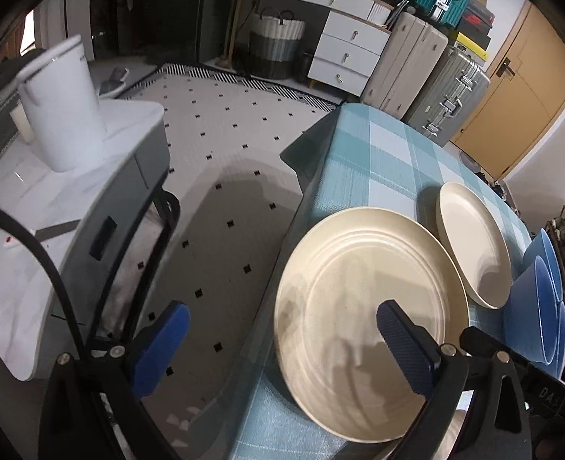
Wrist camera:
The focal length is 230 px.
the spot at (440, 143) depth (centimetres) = 117.4
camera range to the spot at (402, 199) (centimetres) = 25.3
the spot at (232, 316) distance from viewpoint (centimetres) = 55.7
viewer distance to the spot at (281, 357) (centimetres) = 11.9
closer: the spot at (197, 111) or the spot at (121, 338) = spot at (121, 338)
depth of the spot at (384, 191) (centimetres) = 25.0
